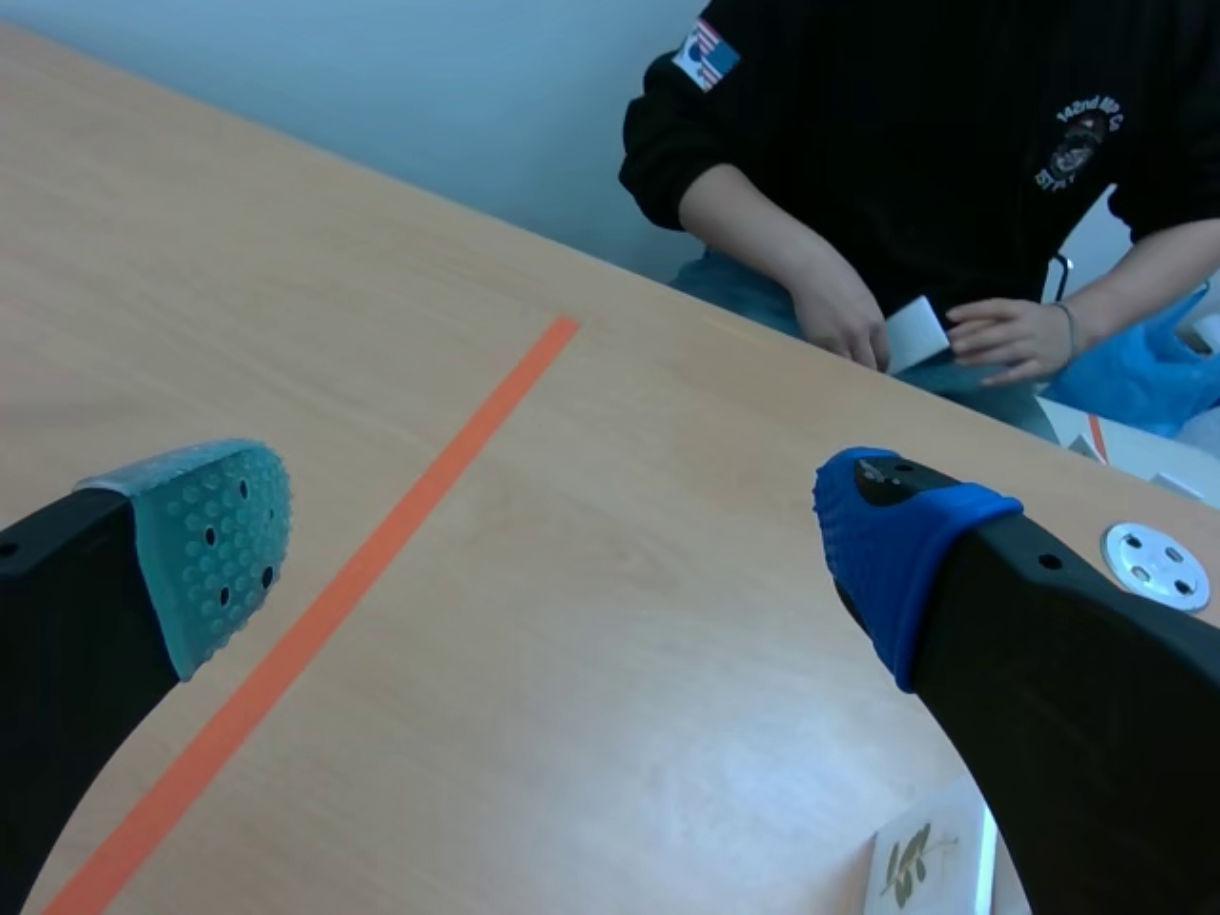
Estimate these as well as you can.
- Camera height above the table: 37 centimetres.
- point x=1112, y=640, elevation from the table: 32 centimetres.
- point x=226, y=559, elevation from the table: 27 centimetres.
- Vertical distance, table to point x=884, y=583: 29 centimetres.
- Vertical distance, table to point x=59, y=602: 29 centimetres.
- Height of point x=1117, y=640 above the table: 32 centimetres.
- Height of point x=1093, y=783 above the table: 31 centimetres.
